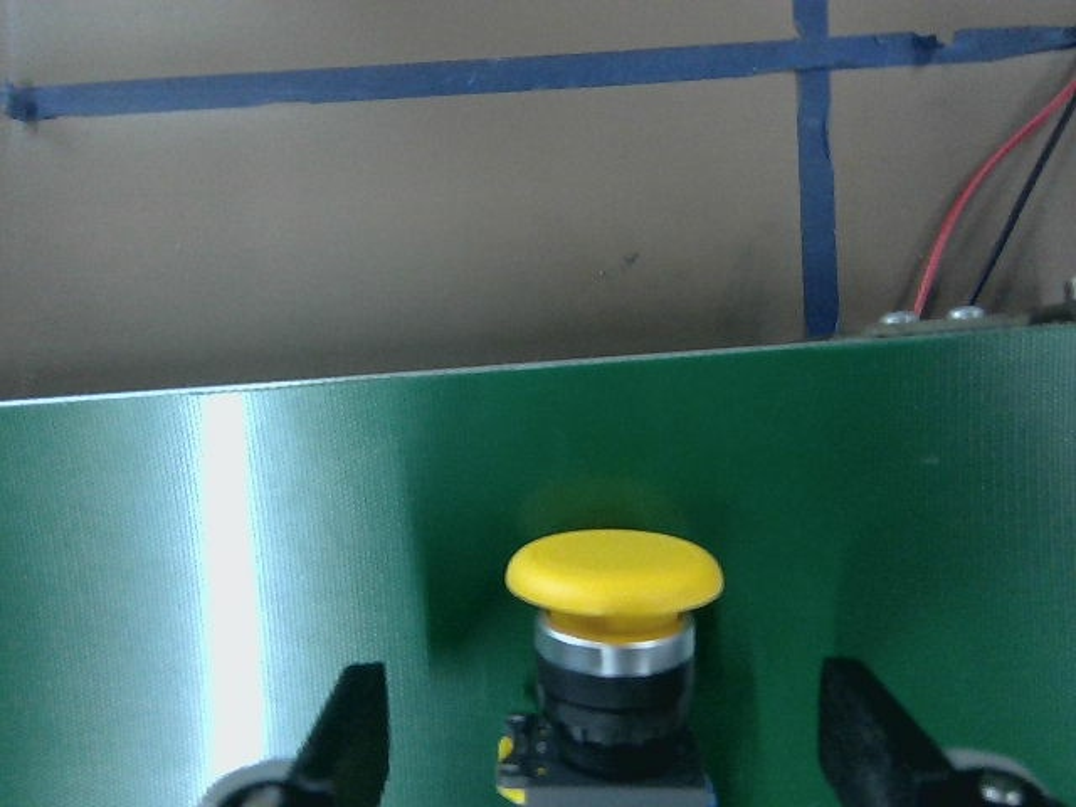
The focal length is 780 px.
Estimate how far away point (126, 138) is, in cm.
23.6
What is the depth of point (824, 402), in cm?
16.2
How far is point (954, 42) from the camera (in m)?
0.229
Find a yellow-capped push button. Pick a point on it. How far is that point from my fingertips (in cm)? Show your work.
Where the fingertips would meet: at (598, 685), depth: about 16.0 cm
Yellow-capped push button: at (617, 587), depth: about 14.3 cm
Ahead = object depth - fingertip depth = 14.3 - 16.0 = -1.7 cm
Right of the fingertips: about 0.2 cm
Down from the fingertips: about -2.4 cm
Distance = sqrt(ahead^2 + right^2 + down^2) = sqrt((-1.7)^2 + 0.2^2 + (-2.4)^2) = 2.9 cm
